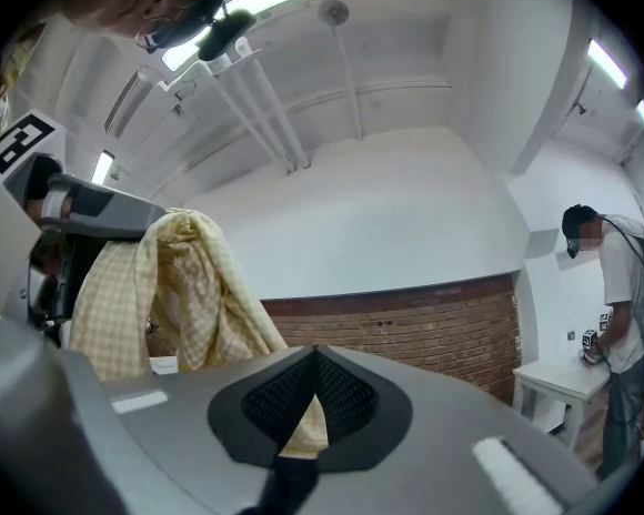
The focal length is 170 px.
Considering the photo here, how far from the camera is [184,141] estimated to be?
149.0cm

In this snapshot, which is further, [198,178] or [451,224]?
[198,178]

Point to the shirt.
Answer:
(175, 284)

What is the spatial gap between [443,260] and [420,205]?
47.0 centimetres

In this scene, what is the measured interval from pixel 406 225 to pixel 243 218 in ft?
5.283

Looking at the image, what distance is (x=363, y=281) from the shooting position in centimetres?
116.1

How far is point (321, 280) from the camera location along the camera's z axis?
4.107 feet

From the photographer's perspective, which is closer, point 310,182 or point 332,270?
point 332,270

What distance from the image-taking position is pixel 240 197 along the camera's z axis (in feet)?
6.184

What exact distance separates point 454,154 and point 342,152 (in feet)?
3.768

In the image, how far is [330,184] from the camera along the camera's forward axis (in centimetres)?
153.5

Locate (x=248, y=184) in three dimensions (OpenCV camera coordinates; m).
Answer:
(-0.915, -0.915, 1.915)

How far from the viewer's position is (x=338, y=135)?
5.471 feet

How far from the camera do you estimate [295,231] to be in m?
1.463

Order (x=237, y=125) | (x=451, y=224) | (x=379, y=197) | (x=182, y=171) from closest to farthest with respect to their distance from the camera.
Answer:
(x=451, y=224) < (x=379, y=197) < (x=237, y=125) < (x=182, y=171)

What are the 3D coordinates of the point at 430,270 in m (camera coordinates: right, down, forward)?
(0.749, 0.083, 1.047)

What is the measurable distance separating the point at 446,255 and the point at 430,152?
1086 millimetres

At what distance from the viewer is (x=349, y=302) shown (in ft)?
4.154
